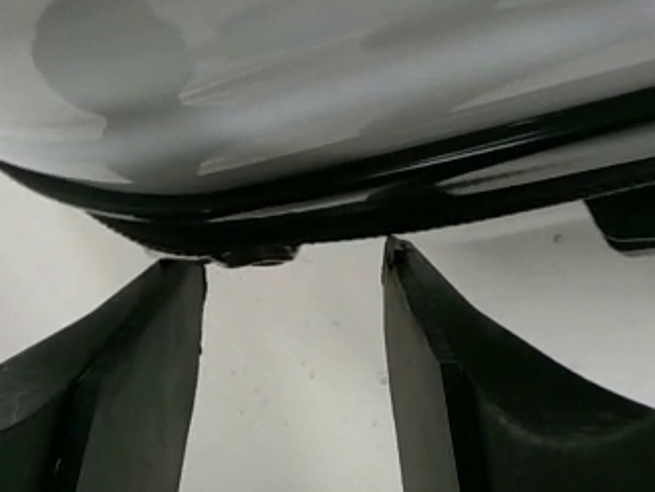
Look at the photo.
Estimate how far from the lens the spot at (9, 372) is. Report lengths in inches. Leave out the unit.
3.5
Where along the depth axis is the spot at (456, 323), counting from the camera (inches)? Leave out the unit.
4.1
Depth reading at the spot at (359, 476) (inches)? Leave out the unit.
8.9
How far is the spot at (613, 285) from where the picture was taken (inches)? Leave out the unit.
8.0
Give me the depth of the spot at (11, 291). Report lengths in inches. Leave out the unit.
11.6
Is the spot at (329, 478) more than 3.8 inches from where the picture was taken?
Yes.
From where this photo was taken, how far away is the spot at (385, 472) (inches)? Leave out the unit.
8.8
